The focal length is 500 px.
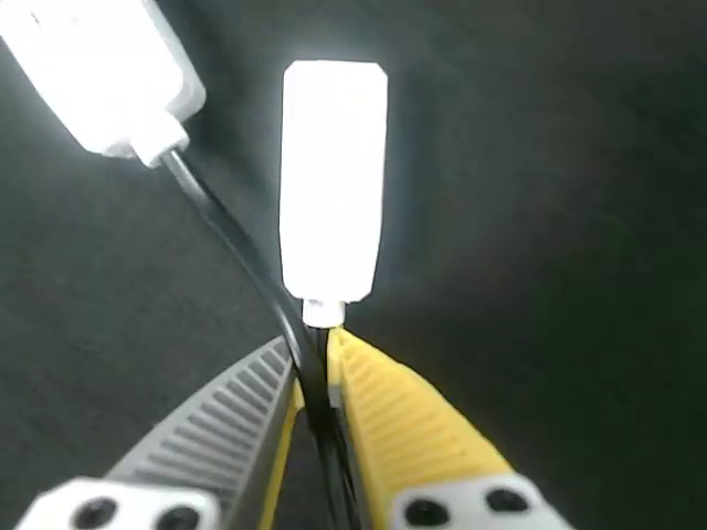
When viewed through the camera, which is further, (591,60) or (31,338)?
(31,338)

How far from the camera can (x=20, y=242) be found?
0.137 metres

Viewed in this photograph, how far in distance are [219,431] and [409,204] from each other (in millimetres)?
71

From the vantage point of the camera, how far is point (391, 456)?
0.279ft

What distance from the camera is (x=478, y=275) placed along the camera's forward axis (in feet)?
0.432

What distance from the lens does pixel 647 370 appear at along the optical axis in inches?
5.41

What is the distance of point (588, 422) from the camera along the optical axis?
0.142 meters

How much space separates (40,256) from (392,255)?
3.77 inches

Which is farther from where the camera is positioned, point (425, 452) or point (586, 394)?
point (586, 394)

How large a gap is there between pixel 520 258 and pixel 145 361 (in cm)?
10.7

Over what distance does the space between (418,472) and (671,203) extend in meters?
0.097

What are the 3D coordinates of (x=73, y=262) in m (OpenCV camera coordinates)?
(-0.073, 0.001, 0.137)

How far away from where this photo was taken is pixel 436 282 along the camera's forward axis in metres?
0.132

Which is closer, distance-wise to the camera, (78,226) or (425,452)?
(425,452)

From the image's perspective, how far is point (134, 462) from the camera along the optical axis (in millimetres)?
81

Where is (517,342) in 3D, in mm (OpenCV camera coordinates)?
(48, 23, 137)

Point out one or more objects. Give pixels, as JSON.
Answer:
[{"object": "cable", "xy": [322, 387]}]

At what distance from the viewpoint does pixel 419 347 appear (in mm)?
139
